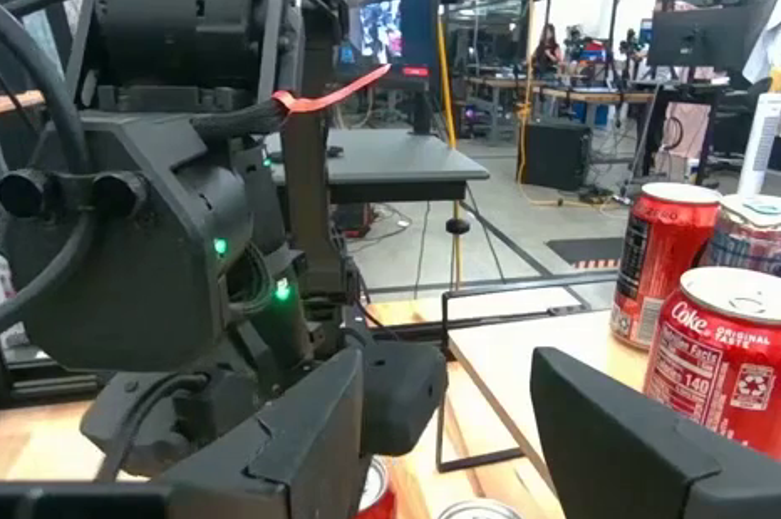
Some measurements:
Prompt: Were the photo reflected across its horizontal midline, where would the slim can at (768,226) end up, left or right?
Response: right

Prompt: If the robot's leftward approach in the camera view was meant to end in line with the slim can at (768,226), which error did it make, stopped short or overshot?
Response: overshot

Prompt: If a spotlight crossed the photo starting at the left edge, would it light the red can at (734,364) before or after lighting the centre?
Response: after

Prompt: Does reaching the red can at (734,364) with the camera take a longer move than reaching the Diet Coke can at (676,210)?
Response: no

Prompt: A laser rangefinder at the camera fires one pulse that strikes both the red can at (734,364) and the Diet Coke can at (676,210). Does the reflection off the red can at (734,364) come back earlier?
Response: yes

